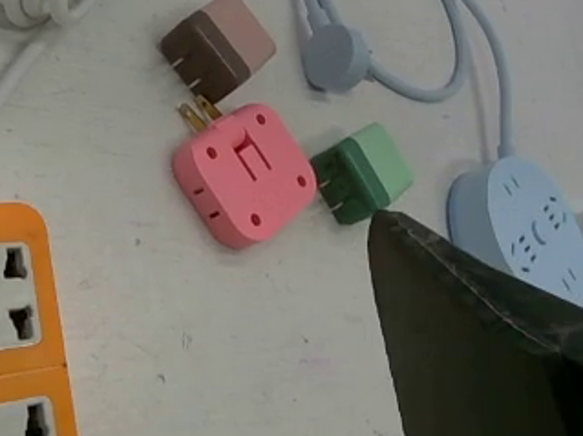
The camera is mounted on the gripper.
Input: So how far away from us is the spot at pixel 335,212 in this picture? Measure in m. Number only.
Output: 0.384
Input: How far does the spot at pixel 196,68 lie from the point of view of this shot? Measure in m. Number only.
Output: 0.335
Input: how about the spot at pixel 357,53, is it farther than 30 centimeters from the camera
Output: yep
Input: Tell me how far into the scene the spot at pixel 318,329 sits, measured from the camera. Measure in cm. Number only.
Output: 35.1
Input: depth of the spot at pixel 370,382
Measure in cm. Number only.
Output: 36.2
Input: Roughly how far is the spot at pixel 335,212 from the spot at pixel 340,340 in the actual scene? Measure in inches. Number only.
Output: 2.6
